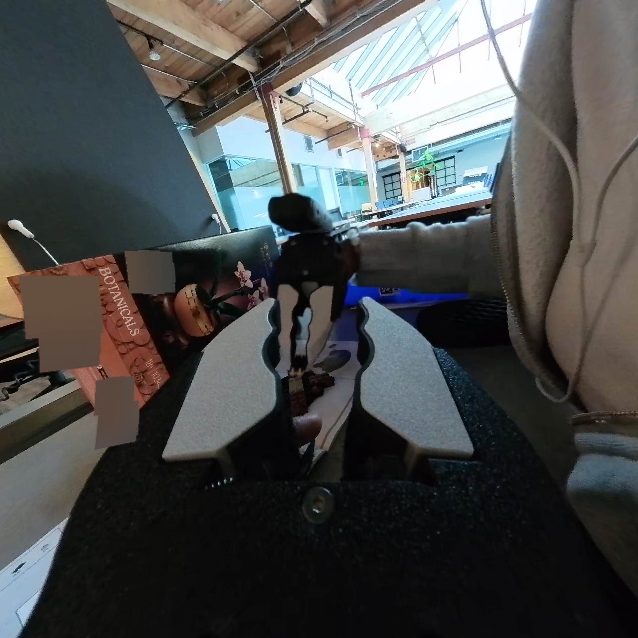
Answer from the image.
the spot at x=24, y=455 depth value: 31.2cm
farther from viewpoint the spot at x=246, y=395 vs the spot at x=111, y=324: The spot at x=111, y=324
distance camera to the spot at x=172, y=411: 7.2cm
